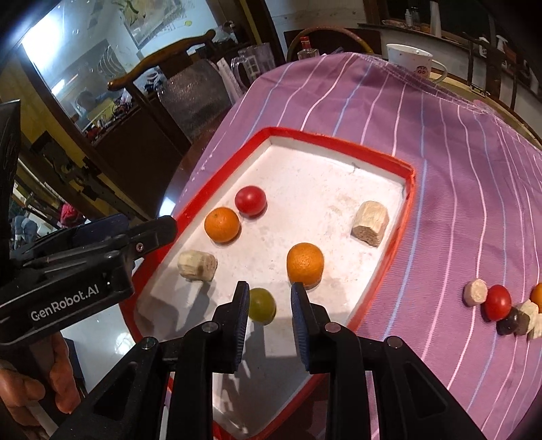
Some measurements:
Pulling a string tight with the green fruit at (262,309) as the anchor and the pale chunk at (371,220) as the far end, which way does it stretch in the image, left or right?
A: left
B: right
B
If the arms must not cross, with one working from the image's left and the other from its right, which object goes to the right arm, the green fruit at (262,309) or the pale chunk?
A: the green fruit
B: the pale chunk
B
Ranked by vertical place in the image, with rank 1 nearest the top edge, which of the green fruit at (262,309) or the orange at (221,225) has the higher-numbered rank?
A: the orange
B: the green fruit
B
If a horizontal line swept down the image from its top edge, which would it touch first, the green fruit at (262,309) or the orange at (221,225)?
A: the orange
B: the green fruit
A
